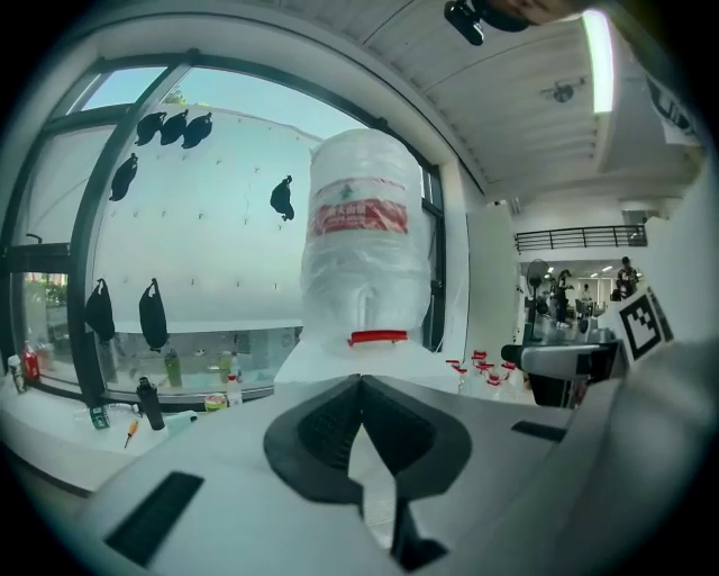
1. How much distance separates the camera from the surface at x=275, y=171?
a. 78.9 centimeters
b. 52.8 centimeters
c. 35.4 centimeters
a.
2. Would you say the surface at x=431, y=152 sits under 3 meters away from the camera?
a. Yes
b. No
a.
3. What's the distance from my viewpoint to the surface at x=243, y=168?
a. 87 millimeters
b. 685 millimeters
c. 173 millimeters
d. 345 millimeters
b.
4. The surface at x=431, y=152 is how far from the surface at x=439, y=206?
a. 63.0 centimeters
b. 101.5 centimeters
a.
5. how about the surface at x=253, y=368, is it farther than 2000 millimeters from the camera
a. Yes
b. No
b.
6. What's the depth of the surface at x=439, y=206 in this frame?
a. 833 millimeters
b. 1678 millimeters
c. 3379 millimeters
b.
